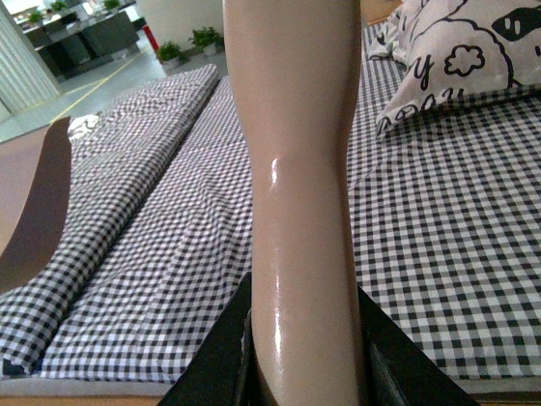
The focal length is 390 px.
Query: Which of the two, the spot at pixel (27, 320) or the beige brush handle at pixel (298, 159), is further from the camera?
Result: The spot at pixel (27, 320)
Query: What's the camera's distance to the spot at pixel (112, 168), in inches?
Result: 42.1 in
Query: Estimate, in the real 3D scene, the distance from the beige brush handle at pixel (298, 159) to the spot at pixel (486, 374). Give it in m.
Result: 0.450 m
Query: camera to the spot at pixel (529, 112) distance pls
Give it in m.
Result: 0.715 m
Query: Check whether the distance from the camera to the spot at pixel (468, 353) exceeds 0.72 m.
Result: No
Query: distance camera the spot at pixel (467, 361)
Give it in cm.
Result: 43.0 cm
